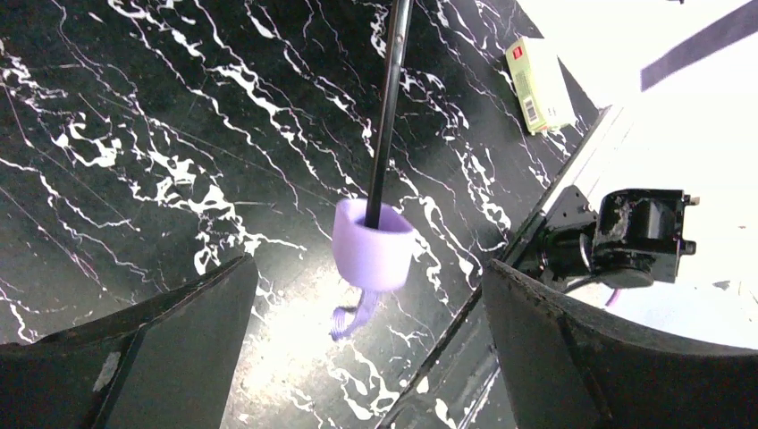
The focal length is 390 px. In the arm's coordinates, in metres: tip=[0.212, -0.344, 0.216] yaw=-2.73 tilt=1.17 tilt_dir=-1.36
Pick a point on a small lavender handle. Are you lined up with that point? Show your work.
Small lavender handle: at (373, 243)
Going straight down, the gripper lands at: (366, 264)
Gap right in the image ~ -0.004 m
Gap up in the image ~ 0.006 m
Image right, in the arm's axes = (cos(yaw), sin(yaw)) = (cos(-2.73), sin(-2.73)) = (-0.916, -0.400)
Image up, in the arm's axes = (-sin(yaw), cos(yaw)) = (0.400, -0.916)
Move = gap right * image right + gap up * image up = -0.004 * (-0.916, -0.400) + 0.006 * (0.400, -0.916) = (0.006, -0.004) m
Target = tip + move = (0.212, -0.344) + (0.006, -0.004) = (0.218, -0.348) m
Distance to move = sqrt(0.006**2 + (-0.004)**2) = 0.007 m
Lined up (within 0.02 m)? 0.007 < 0.02, so yes
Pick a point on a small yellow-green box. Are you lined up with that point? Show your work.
Small yellow-green box: at (539, 82)
Going straight down, the gripper lands at: (366, 264)
Gap right in the image ~ 0.302 m
Gap up in the image ~ 0.257 m
Image right, in the arm's axes = (cos(yaw), sin(yaw)) = (cos(-2.73), sin(-2.73)) = (-0.916, -0.400)
Image up, in the arm's axes = (-sin(yaw), cos(yaw)) = (0.400, -0.916)
Move = gap right * image right + gap up * image up = 0.302 * (-0.916, -0.400) + 0.257 * (0.400, -0.916) = (-0.174, -0.356) m
Target = tip + move = (0.212, -0.344) + (-0.174, -0.356) = (0.038, -0.700) m
Distance to move = sqrt((-0.174)**2 + (-0.356)**2) = 0.396 m
Lined up (within 0.02 m)? 0.396 >= 0.02, so no
